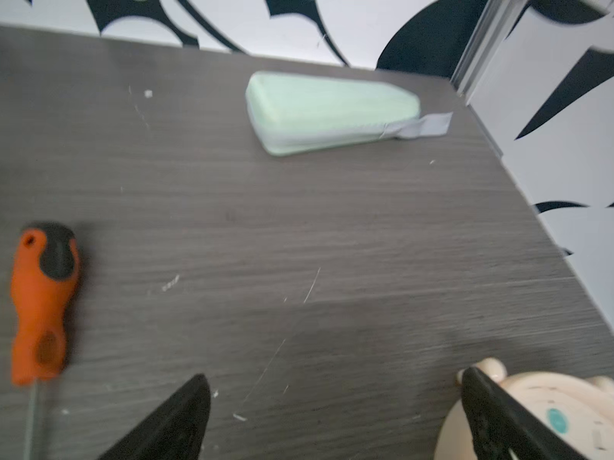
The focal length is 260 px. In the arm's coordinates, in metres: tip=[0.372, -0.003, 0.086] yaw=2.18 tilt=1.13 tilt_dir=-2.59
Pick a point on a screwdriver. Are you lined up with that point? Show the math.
Screwdriver: pixel (45, 259)
Spot straight below the gripper: (324, 400)
Gap right in the image ≈ -0.157 m
Gap up in the image ≈ 0.057 m
Image right, in the arm's axes = (cos(yaw), sin(yaw)) = (cos(2.18), sin(2.18)) = (-0.572, 0.820)
Image up, in the arm's axes = (-sin(yaw), cos(yaw)) = (-0.820, -0.572)
Move = gap right × image right + gap up × image up = -0.157 × (-0.572, 0.820) + 0.057 × (-0.820, -0.572) = (0.043, -0.161) m
New position = tip + move = (0.372, -0.003) + (0.043, -0.161) = (0.415, -0.164) m
Length of the move = √(0.043² + (-0.161)²) = 0.167 m
Lined up (within 0.02 m)? 0.167 ≥ 0.02, so no
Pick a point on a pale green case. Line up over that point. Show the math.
Pale green case: pixel (306, 112)
Spot straight below the gripper: (324, 400)
Gap right in the image ≈ -0.026 m
Gap up in the image ≈ 0.196 m
Image right, in the arm's axes = (cos(yaw), sin(yaw)) = (cos(2.18), sin(2.18)) = (-0.572, 0.820)
Image up, in the arm's axes = (-sin(yaw), cos(yaw)) = (-0.820, -0.572)
Move = gap right × image right + gap up × image up = -0.026 × (-0.572, 0.820) + 0.196 × (-0.820, -0.572) = (-0.146, -0.133) m
New position = tip + move = (0.372, -0.003) + (-0.146, -0.133) = (0.226, -0.136) m
Length of the move = √((-0.146)² + (-0.133)²) = 0.197 m
Lined up before moving (within 0.02 m)? 0.197 ≥ 0.02, so no
